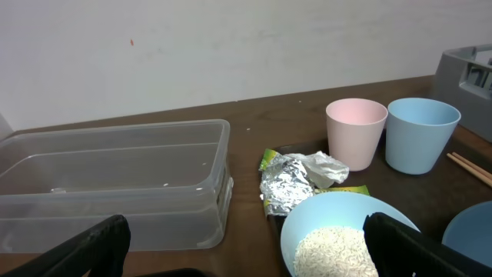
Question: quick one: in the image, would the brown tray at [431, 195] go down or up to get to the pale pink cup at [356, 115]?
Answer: up

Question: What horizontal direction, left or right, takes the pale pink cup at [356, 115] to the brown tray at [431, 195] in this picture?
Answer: right

